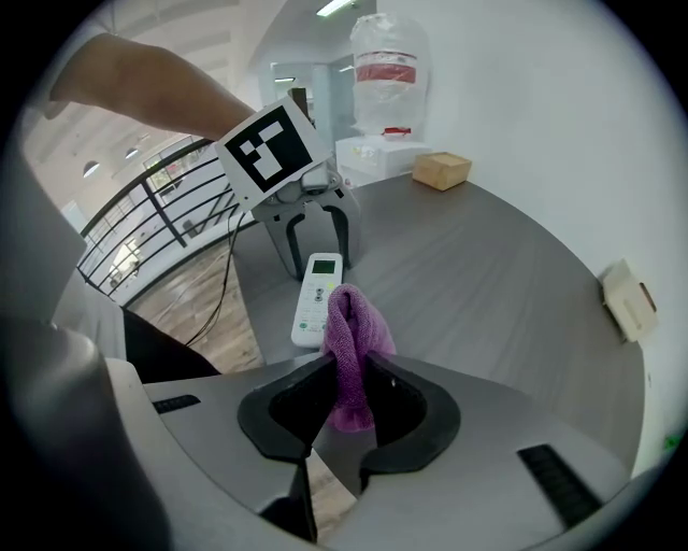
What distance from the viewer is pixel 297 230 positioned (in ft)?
1.03

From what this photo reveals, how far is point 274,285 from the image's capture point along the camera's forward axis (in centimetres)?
22.8

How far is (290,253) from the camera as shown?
0.643 feet

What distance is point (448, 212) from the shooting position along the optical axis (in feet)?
1.14

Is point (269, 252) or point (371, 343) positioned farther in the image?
point (269, 252)

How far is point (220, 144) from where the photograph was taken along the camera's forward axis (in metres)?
0.08

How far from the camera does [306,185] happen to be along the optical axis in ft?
0.43

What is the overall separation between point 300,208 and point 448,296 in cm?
22.6

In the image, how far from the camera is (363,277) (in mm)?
235

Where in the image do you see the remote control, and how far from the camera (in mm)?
(317,293), 194 mm

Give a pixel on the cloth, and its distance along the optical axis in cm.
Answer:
(352, 334), 10.2 cm

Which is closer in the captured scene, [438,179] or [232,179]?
[232,179]

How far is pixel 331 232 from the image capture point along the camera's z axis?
30.3cm

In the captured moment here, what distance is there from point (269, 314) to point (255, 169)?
6.73 inches

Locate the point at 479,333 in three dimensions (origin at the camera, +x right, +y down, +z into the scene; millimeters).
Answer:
(169, 80, 171)

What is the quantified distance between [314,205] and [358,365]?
0.37 m

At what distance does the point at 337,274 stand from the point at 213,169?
9.380ft

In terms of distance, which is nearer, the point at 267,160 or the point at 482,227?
the point at 267,160

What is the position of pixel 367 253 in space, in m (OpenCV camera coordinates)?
(0.027, -0.031, 0.265)
